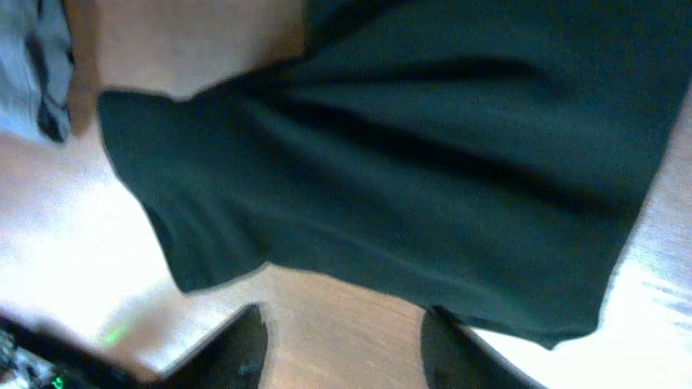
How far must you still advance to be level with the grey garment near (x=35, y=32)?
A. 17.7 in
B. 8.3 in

B.

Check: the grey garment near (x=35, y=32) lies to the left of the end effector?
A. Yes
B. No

A.

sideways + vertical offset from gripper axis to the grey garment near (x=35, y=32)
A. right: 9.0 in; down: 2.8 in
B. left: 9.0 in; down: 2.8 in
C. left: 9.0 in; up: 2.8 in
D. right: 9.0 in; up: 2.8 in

C.

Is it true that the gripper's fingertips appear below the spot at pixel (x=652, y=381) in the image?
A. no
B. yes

A.

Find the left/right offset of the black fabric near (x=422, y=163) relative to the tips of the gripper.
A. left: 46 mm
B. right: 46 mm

B.

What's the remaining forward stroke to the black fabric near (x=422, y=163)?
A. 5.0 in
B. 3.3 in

A.

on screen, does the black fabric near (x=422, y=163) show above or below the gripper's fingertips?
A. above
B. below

A.

